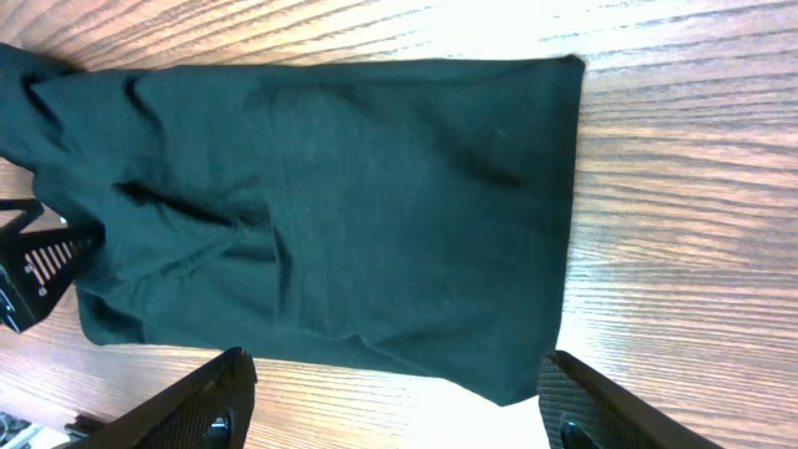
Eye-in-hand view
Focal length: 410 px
Does the black fabric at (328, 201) appear on the left or right relative to the tool tip? Format: JSON
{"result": "left"}

how far is the black fabric in front of gripper along the direction its pointing
(Unit: cm) A rough figure will do. Format: JSON
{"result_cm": 16}

